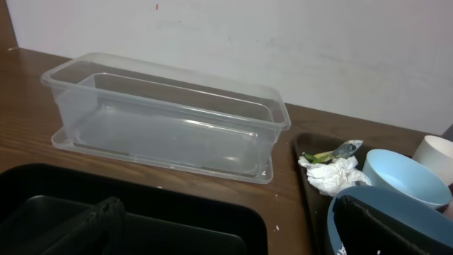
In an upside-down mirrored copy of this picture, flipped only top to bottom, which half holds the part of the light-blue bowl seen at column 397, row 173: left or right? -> right
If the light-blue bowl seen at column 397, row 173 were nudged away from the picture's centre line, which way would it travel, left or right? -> right
